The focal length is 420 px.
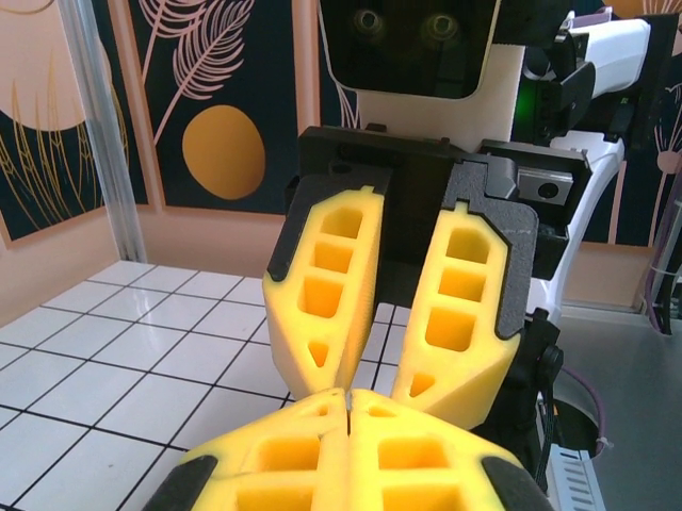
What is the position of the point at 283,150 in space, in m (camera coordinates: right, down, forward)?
(-0.101, -0.197, 0.773)

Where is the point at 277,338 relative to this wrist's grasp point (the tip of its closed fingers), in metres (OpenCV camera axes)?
(-0.017, -0.014, 0.013)

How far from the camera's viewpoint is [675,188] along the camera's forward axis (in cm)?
61.5

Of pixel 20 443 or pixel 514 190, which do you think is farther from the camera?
pixel 20 443

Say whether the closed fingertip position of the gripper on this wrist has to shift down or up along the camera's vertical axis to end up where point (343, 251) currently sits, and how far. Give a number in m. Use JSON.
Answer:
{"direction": "up", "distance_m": 0.036}

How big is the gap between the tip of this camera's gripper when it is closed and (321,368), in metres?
0.01

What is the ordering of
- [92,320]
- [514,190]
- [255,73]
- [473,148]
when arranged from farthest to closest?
[255,73]
[92,320]
[473,148]
[514,190]

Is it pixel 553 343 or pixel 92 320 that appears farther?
pixel 92 320

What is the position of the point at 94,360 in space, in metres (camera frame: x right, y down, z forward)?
(-0.346, 0.145, 0.592)

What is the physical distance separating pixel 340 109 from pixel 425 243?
0.62 meters

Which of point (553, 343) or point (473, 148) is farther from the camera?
point (553, 343)

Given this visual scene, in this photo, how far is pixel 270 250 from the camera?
86.8 cm

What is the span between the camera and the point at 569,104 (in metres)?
0.23

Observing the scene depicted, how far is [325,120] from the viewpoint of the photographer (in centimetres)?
73.5

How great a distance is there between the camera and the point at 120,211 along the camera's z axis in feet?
2.97

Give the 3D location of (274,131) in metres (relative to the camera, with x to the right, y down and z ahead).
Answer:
(-0.118, -0.231, 0.768)

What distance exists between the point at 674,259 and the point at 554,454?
394 millimetres

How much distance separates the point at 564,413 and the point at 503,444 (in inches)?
4.40

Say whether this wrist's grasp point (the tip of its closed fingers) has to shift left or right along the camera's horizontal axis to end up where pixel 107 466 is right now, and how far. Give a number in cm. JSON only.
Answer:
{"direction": "left", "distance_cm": 24.2}

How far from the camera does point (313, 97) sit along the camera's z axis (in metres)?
0.72

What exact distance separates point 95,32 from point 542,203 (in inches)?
35.97

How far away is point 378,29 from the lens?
10.8cm

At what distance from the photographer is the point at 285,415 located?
77 mm

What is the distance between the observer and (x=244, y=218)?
856 millimetres

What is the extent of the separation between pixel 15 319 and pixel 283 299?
0.79 metres

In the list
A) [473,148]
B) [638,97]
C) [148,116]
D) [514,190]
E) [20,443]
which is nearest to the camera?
[514,190]

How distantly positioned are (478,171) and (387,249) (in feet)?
0.15
